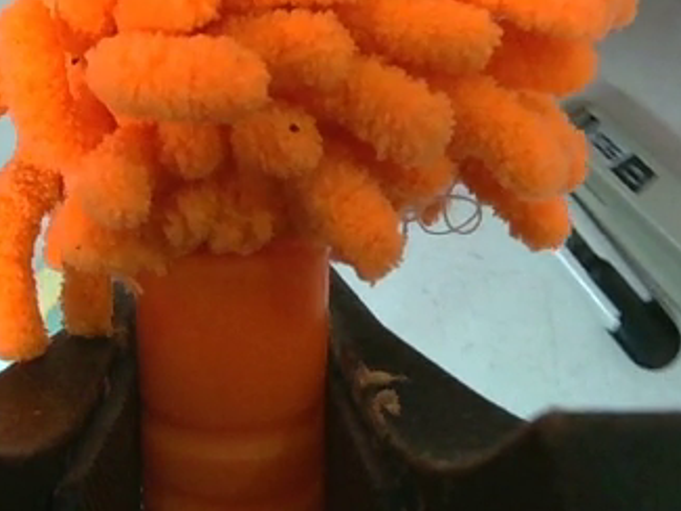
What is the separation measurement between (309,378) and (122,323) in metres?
0.024

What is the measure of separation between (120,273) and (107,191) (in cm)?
1.3

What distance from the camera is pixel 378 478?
0.230 feet

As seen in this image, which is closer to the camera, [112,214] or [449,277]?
[112,214]

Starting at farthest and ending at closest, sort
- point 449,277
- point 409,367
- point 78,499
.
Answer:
point 449,277 > point 409,367 > point 78,499

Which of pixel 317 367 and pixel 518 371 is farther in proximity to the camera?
pixel 518 371

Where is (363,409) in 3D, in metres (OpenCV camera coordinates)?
(0.002, 0.016, 0.087)

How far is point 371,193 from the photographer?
8.6 cm

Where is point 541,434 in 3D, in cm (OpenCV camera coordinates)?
(0.8, 0.8, 3.7)

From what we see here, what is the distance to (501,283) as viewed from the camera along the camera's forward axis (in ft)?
1.388

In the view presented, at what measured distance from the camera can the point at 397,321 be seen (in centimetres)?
42.1

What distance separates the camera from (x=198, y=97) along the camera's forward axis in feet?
0.235

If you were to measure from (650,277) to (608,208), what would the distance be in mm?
41

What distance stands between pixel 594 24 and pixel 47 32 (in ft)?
0.183

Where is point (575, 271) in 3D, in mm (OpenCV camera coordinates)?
(111, 7, 414)

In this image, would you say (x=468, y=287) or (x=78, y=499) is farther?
(x=468, y=287)

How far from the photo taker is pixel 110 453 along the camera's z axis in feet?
0.257

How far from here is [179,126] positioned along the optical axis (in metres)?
0.079

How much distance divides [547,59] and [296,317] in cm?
4.0

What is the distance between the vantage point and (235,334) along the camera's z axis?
0.093 metres

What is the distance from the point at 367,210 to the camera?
0.086 meters

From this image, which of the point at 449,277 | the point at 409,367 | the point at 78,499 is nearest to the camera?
the point at 78,499

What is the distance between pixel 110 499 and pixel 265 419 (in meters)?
0.023
